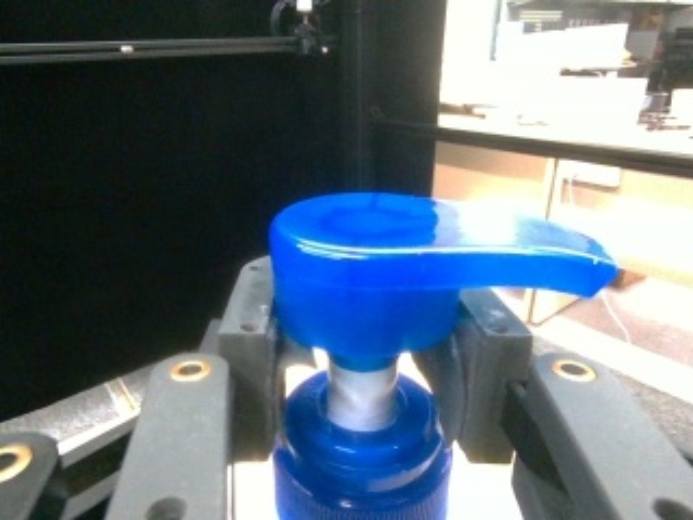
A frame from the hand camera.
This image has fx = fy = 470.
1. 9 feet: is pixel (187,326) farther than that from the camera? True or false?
false
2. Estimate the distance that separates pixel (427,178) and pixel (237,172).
Best guess: 1.9 feet.
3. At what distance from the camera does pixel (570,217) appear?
The depth is 5.6 feet.
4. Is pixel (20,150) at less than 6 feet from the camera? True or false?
true
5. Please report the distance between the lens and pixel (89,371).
It's about 4.3 feet away.
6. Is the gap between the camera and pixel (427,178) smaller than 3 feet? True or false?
false
